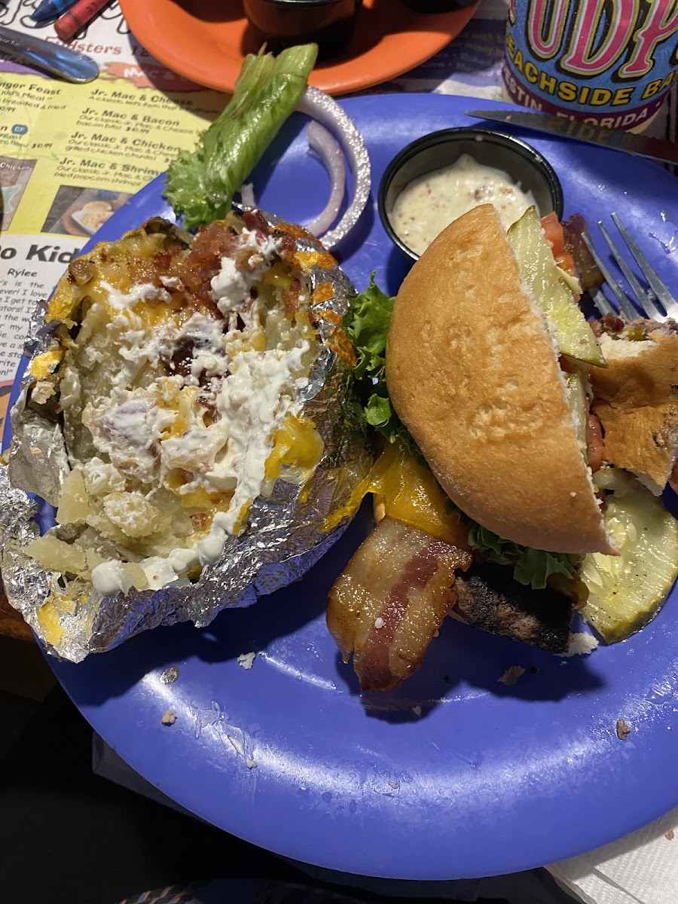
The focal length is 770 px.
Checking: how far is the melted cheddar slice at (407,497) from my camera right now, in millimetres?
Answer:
244
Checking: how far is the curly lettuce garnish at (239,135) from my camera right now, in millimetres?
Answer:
305
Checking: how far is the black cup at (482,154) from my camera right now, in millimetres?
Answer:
297
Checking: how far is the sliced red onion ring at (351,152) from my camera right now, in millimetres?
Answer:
308
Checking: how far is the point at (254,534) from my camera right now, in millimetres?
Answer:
225
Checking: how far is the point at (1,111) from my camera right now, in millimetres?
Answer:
359
